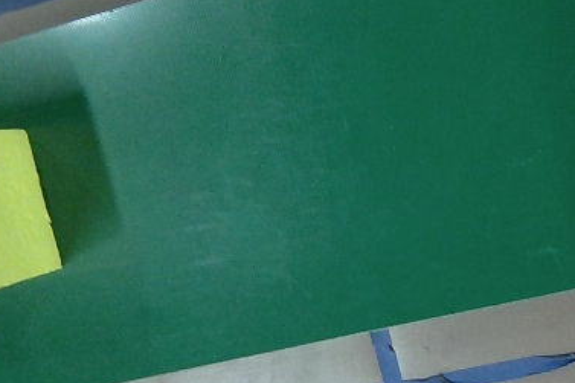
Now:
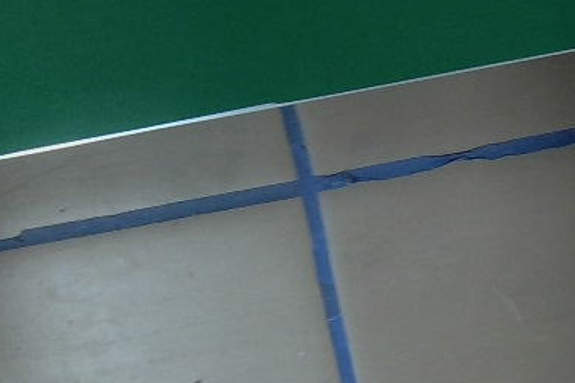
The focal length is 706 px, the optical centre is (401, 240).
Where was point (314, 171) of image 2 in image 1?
[404, 375]
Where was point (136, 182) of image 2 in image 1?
out of view
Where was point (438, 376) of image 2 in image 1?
out of view
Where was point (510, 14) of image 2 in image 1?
out of view
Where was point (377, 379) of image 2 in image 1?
out of view
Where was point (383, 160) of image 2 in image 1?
[485, 362]
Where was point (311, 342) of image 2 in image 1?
out of view
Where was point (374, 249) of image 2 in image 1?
out of view
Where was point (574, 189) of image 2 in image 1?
out of view
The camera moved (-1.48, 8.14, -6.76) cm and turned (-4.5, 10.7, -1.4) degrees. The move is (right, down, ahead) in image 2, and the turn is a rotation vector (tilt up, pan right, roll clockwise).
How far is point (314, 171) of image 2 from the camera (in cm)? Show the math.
Same point in image 1: (404, 375)
Lens distortion: small
Corrected for the turn = (404, 375) rotated by (4.5, -10.7, 1.4) degrees = (269, 318)
Shift in y = 318 − 171 = 147 px
Pixels from centre = 318 − 240 = 78 px
Depth = (focal length × move down − pixels from centre × move ahead) / shift = (706 × 8.14 − 78 × (-6.76)) / 147 = (5746.84 − (-527.28)) / 147 = 6274.12 / 147 = 42.7 cm
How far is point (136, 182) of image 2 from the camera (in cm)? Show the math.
Same point in image 1: out of view, so can't triangulate
Depth by eye ≈ 42.4 cm
